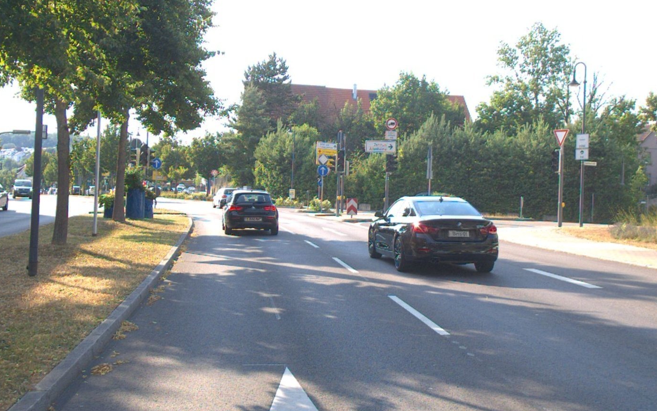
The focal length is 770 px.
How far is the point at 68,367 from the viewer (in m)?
5.94

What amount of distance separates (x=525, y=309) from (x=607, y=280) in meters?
4.32

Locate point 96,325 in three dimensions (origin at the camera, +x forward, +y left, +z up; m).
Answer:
(7.82, 2.39, -1.18)

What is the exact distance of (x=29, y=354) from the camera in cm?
631

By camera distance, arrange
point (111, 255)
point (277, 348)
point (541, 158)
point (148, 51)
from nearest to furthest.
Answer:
1. point (277, 348)
2. point (111, 255)
3. point (148, 51)
4. point (541, 158)

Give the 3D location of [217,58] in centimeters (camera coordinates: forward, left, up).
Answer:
(1607, 235, 297)

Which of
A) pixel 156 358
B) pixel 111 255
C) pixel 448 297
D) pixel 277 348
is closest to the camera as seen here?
pixel 156 358

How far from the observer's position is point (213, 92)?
29797 mm

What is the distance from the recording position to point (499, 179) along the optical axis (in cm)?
5681

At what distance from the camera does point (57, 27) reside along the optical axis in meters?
7.80

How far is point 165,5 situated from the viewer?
15885 mm

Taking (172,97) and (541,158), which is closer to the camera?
(172,97)

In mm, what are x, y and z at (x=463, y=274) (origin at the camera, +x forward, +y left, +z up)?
(14478, -2507, -1220)

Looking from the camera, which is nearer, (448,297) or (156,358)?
(156,358)

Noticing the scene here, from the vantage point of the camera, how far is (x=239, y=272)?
14.1 m

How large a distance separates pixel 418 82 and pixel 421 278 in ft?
223

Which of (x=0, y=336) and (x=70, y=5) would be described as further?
(x=70, y=5)

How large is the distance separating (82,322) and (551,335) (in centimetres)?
506

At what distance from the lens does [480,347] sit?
25.5ft

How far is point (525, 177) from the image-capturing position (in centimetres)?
5595

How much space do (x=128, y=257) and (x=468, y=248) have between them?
21.8 feet

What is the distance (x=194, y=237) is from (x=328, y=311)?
14.4 m

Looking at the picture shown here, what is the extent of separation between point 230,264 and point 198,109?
12426mm
